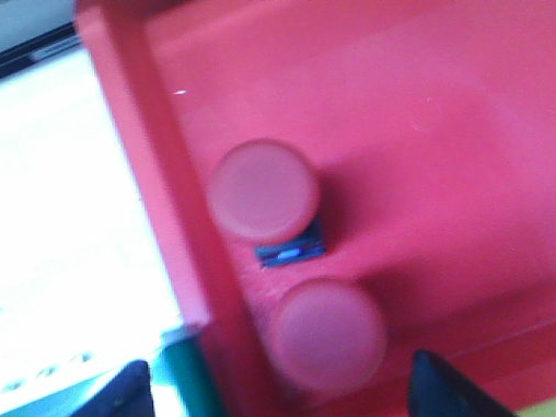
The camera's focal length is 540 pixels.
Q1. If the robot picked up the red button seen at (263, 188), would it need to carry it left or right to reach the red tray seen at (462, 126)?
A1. Right

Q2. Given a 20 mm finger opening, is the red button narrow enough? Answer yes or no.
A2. No

